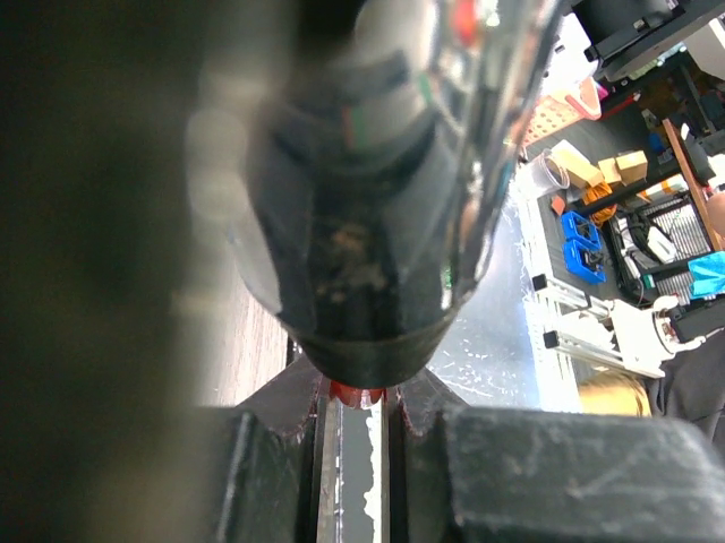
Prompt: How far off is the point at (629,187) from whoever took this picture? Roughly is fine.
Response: 129 inches

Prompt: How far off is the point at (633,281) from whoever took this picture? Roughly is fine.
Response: 129 inches

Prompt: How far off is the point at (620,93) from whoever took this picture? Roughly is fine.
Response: 172 inches

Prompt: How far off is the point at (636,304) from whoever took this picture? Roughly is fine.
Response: 129 inches

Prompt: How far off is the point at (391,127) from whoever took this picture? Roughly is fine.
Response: 2 inches

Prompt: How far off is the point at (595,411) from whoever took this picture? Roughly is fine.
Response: 35 inches

